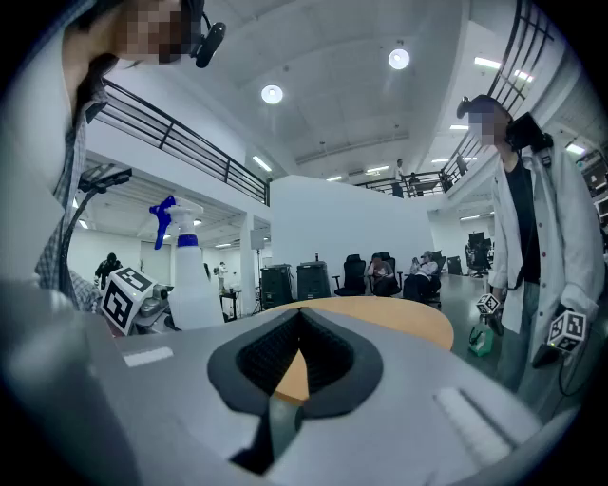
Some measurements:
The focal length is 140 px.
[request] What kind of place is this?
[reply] It is a large, white-walled indoor space with a high ceiling and railed upper level.
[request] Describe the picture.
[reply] A fisheye view past dark gripper jaws shows a round table, a spray bottle, two people standing close by with patterned cubes at their hands, and others seated in the background.
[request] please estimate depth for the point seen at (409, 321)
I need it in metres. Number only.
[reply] 0.49
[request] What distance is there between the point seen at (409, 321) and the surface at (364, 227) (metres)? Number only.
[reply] 2.48
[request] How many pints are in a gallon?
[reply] There are eight pints in a gallon.
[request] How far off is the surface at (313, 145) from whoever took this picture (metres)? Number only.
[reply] 4.73
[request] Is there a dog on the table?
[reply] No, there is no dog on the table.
